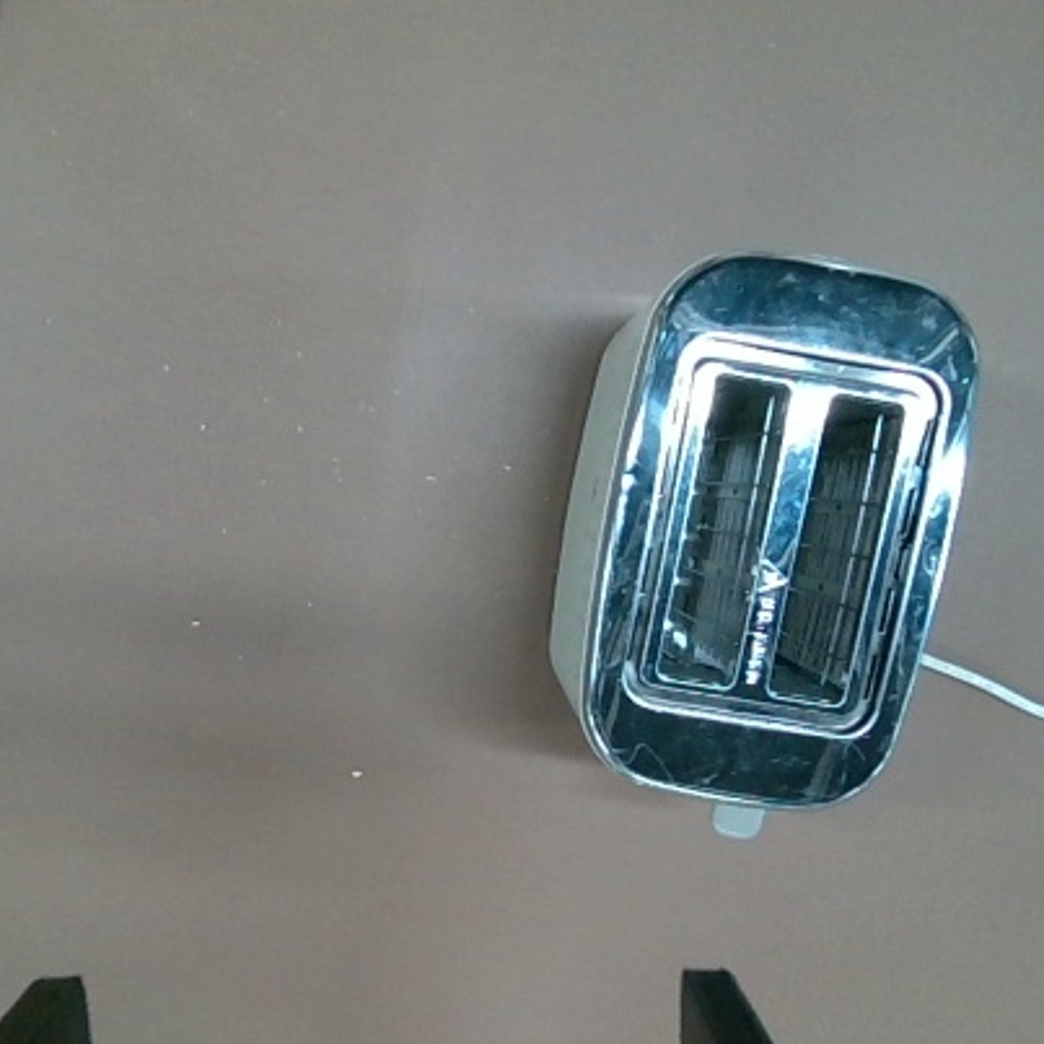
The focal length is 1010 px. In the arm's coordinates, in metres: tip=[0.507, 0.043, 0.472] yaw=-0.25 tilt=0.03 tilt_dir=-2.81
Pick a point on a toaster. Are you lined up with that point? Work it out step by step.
Toaster: pixel (770, 558)
Where the gripper would land: (447, 620)
Gap right in the picture ≈ 0.150 m
Gap up in the picture ≈ 0.050 m
Picture right, in the arm's axes = (cos(yaw), sin(yaw)) = (cos(-0.25), sin(-0.25)) = (0.969, -0.247)
Picture up, in the arm's axes = (-sin(yaw), cos(yaw)) = (0.247, 0.969)
Move = gap right * picture right + gap up * picture up = 0.150 * (0.969, -0.247) + 0.050 * (0.247, 0.969) = (0.158, 0.011) m
Goal = tip + move = (0.507, 0.043) + (0.158, 0.011) = (0.665, 0.054) m
Distance to move = sqrt(0.158^2 + 0.011^2) = 0.158 m
Lined up (within 0.02 m)? 0.158 >= 0.02, so no
